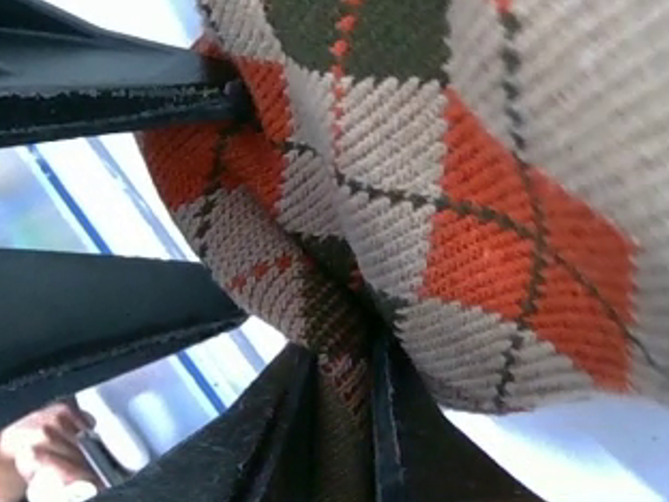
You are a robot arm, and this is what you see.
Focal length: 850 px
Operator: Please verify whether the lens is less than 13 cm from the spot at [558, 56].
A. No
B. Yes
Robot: B. Yes
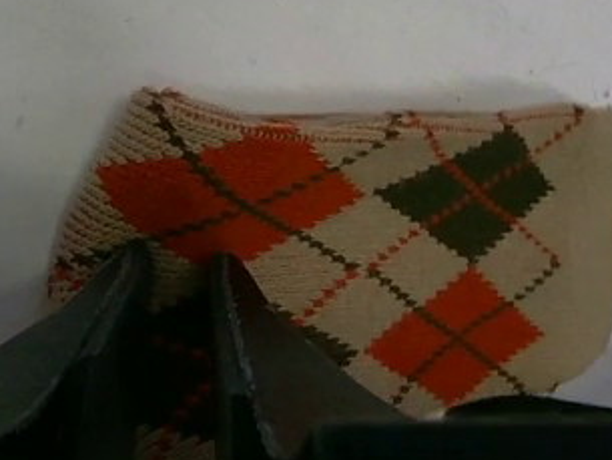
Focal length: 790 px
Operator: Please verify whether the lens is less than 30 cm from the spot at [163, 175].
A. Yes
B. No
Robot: A. Yes
